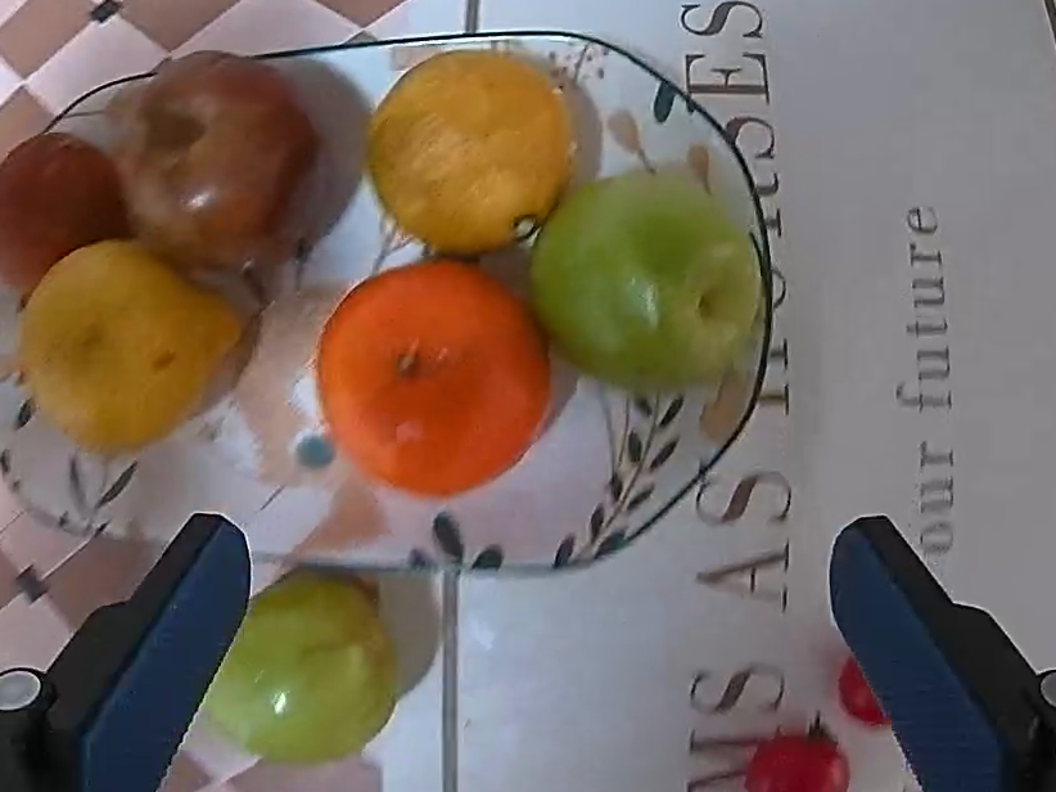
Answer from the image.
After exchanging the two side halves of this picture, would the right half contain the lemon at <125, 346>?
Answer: yes
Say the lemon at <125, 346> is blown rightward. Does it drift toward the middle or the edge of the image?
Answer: the middle
